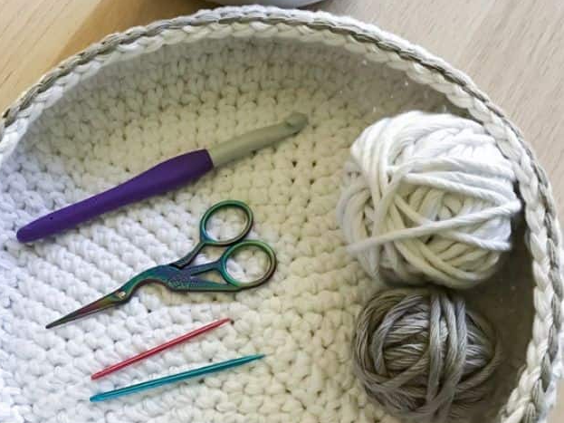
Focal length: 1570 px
> How long is the teal tapestry needle at x=176, y=377?
Roughly 3.1 inches
> Please check if the white yarn ball at x=427, y=200's width goes beyond 4 inches. (yes/no)
No
> Width of the teal tapestry needle at x=176, y=377 please.
Roughly 0.1 inches
> What's the minimum gripper opening that fits around the gray yarn ball at x=425, y=354?
Roughly 2.4 inches
